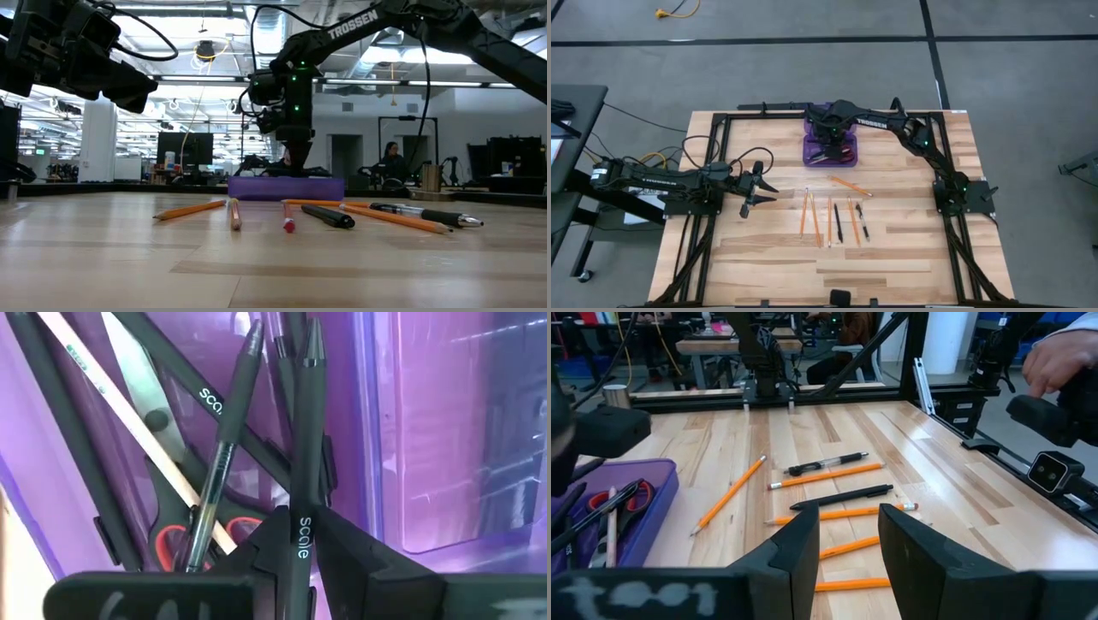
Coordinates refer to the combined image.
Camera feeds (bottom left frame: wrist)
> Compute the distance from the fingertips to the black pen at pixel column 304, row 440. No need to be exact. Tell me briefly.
Estimated at 3 cm.
